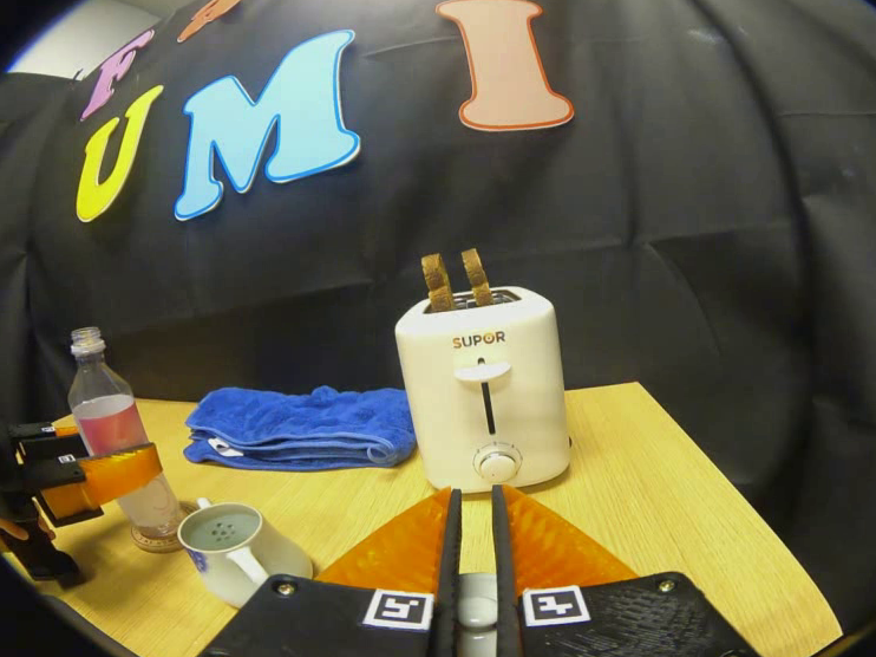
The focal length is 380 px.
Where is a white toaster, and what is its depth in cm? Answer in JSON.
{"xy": [483, 369], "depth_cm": 25.2}
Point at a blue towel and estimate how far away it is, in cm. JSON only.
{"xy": [331, 428], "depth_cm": 36.7}
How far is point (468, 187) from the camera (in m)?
0.46
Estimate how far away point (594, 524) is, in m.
0.22
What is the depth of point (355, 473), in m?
0.34
